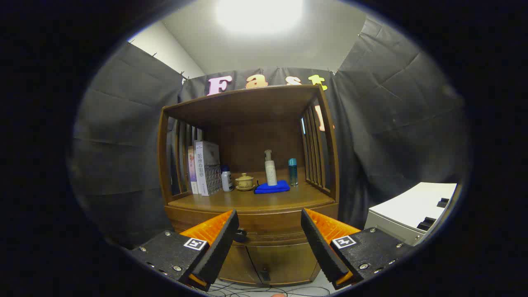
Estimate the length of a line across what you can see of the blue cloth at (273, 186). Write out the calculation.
True size ≈ 13.0 cm
Opposite edges: (255, 189), (288, 185)
Apparent size = √((288 - 255)² + (189 - 185)²) = 33 px
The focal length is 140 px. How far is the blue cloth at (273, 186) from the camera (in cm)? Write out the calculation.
Depth = focal length × true size / apparent size = 140 × 13.0 / 33 = 55.2 cm
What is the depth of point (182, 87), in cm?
107.3
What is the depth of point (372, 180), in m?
0.803
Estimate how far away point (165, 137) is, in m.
0.370
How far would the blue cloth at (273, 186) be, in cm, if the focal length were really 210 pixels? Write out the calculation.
Depth = focal length × true size / apparent size = 210 × 13.0 / 33 = 82.7 cm
